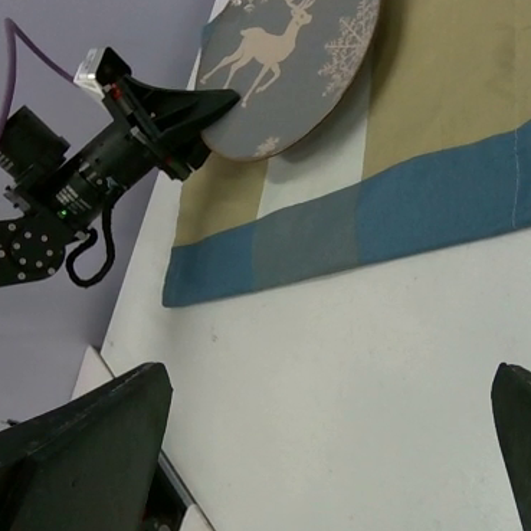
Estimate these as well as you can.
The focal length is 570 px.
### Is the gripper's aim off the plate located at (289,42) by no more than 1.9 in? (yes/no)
No.

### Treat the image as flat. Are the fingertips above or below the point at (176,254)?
Below.

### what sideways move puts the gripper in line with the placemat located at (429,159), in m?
0.066 m to the right.

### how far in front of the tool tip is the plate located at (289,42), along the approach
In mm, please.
417 mm.

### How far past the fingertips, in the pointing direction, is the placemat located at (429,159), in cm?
23.0 cm.

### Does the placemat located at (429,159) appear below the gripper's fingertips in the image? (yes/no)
No.

